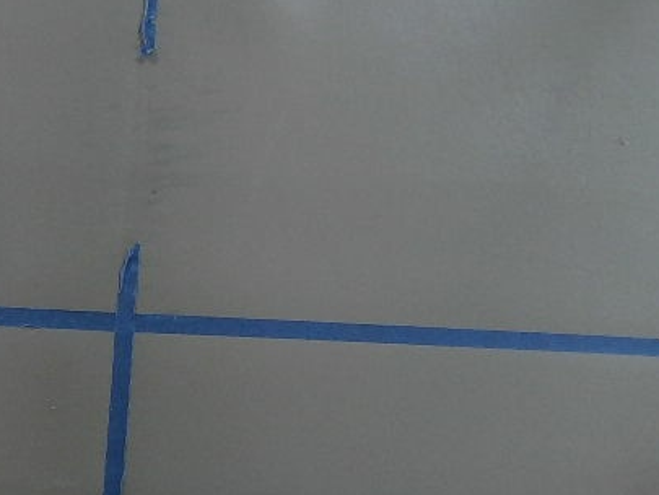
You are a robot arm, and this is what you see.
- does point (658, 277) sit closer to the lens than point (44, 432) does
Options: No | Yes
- No
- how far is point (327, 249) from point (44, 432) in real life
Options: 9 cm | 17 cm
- 17 cm
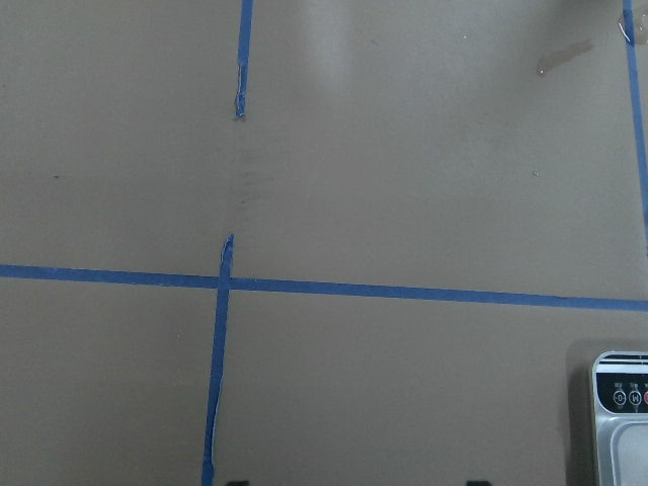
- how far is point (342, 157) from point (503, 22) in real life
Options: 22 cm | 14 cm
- 22 cm
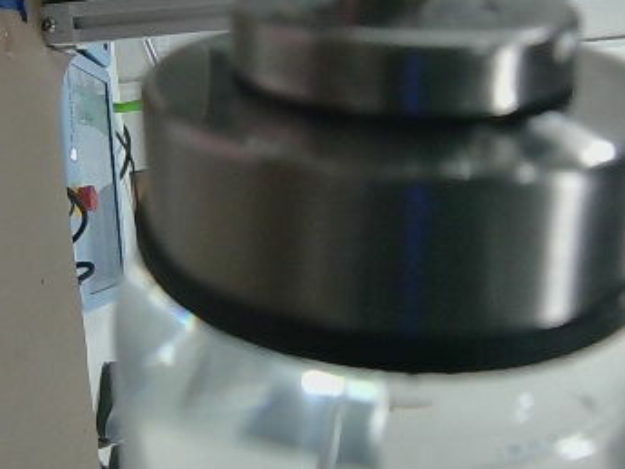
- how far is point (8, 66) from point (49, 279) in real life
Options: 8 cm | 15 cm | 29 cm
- 15 cm
